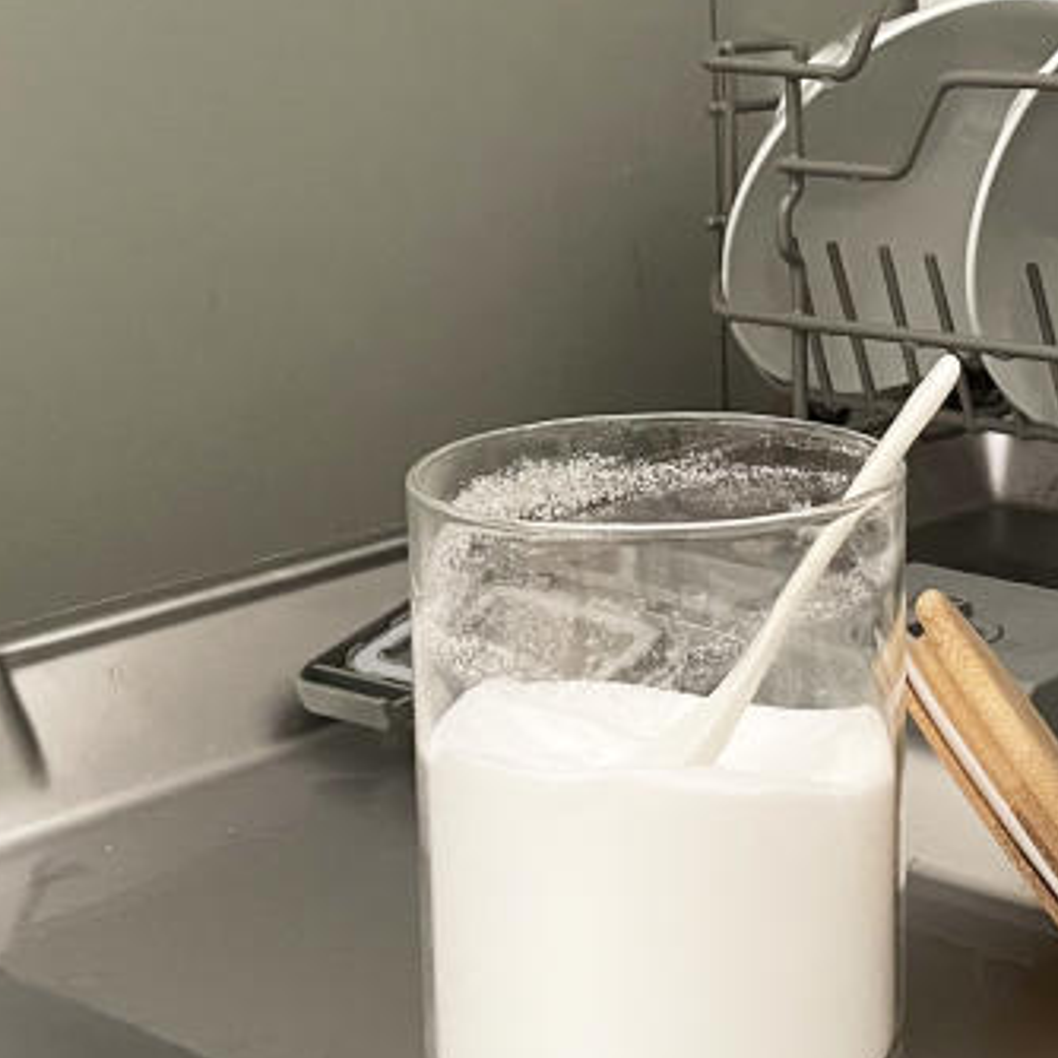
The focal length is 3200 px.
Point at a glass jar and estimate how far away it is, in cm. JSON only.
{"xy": [593, 809], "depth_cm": 63.2}
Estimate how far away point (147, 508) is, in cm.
101.8
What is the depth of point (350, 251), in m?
1.066
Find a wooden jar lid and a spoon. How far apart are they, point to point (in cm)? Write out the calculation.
Wooden jar lid: pixel (1040, 806), depth ~ 67.6 cm
Spoon: pixel (793, 593), depth ~ 64.4 cm
Difference across the image ~ 6.9 cm
Depth difference = 67.6 - 64.4 = 3.2 cm
Straight-line distance = sqrt(difference across the image**2 + depth difference**2) = sqrt(6.9**2 + 3.2**2) = 7.6 cm
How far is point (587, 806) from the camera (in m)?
0.632
